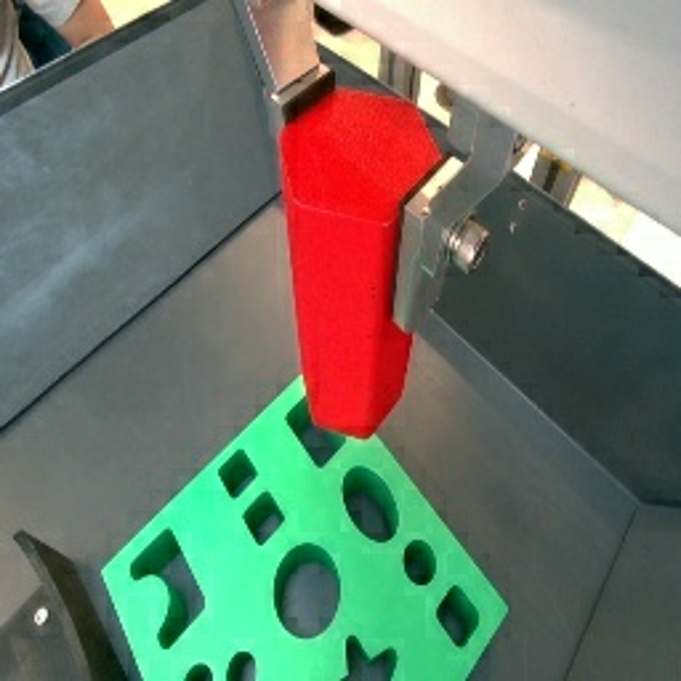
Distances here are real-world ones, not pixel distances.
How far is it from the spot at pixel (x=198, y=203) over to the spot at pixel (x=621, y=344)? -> 47.4 cm.
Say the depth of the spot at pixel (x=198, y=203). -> 53.0 cm.
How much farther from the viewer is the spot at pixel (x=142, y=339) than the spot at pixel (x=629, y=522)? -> 10.0 cm.
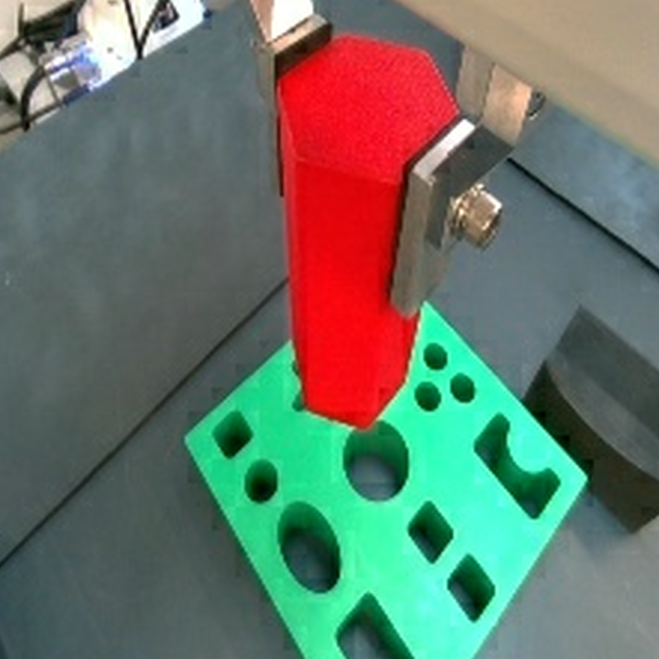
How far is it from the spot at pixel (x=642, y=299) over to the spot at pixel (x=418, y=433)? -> 31.3 cm.
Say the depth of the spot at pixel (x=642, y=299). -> 51.4 cm.
